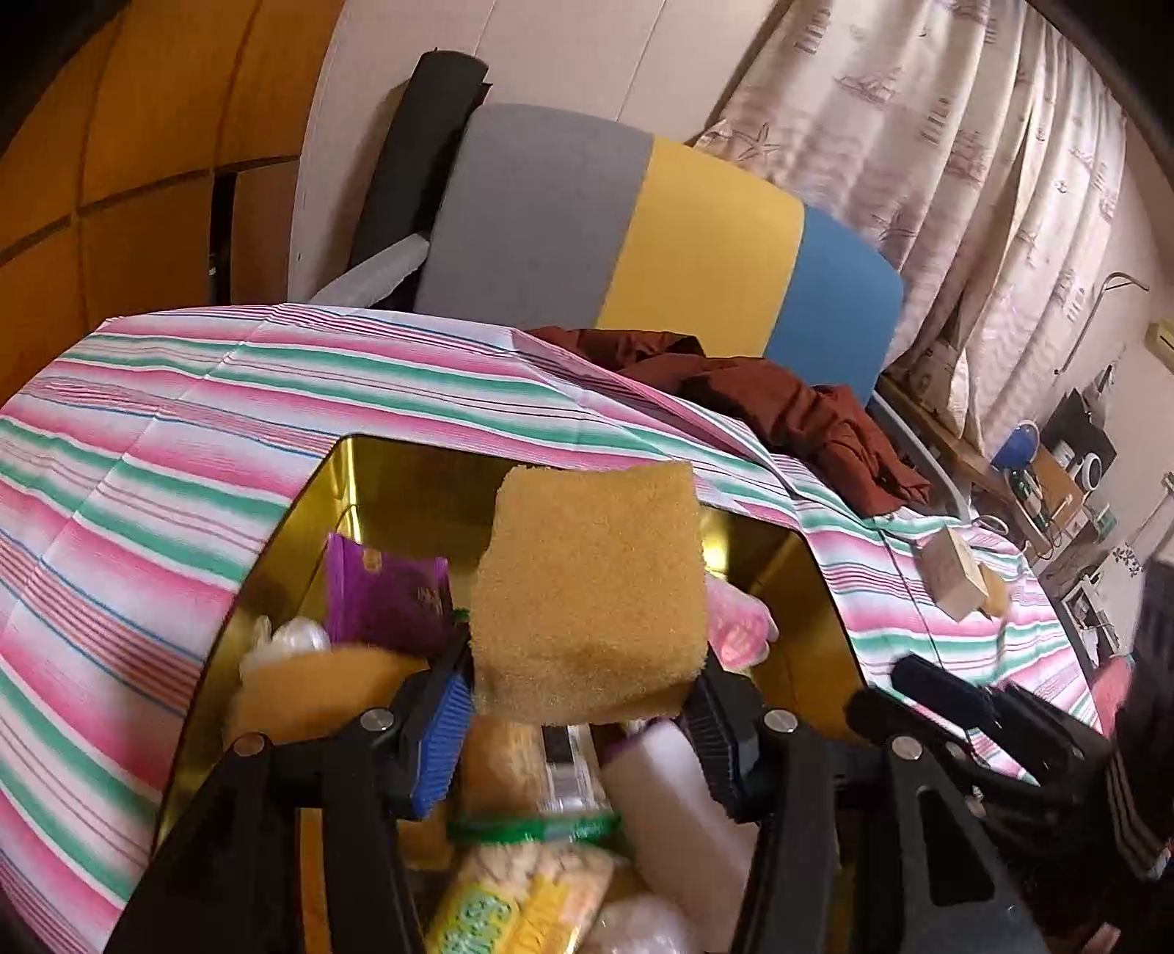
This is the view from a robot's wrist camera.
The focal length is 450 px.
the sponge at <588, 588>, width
Close to 5.2cm.
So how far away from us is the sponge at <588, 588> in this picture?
Depth: 9.8cm.
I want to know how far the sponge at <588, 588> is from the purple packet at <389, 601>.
It's about 10.9cm.
